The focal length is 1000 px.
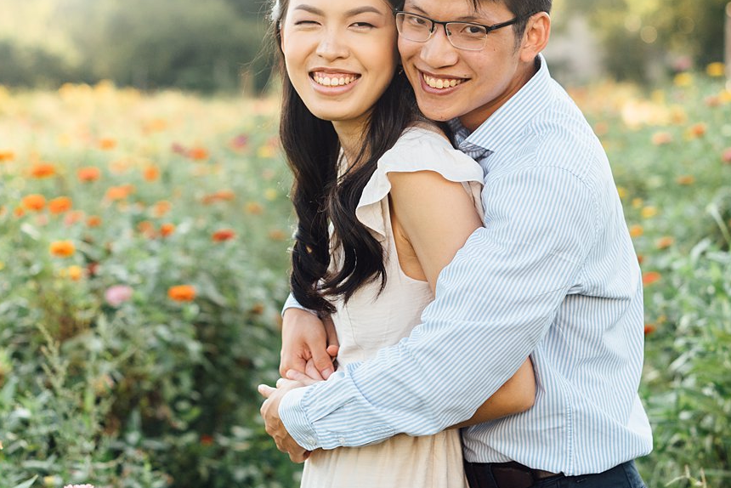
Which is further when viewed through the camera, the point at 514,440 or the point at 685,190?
the point at 685,190

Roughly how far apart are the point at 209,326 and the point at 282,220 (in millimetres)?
2098

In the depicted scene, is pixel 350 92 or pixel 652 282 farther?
pixel 652 282

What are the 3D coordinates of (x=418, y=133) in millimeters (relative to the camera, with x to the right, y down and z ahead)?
(84, -173, 1570)

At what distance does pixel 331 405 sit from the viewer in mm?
1504

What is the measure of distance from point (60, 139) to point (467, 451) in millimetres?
5443

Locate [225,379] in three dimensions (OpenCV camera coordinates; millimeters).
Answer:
(-504, 490, 3679)

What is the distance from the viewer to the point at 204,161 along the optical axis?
6.13 metres

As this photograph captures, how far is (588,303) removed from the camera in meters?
1.53

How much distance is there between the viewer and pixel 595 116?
8762 mm

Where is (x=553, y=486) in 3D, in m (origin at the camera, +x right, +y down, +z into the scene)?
(0.29, 0.37, 1.53)

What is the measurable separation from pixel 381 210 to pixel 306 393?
12.0 inches

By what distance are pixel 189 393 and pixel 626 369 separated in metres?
2.04

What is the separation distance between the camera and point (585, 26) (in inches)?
1441

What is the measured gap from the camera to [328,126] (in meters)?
1.87

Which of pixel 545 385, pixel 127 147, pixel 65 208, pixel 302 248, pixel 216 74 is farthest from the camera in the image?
pixel 216 74

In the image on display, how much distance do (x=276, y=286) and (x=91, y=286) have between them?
1147 mm

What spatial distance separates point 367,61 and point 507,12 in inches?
9.5

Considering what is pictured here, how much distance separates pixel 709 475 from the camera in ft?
8.23

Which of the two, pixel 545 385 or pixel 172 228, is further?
pixel 172 228

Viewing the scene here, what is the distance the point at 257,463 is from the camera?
11.4 feet

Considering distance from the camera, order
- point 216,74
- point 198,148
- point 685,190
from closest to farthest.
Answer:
point 685,190, point 198,148, point 216,74

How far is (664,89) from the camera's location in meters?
9.62
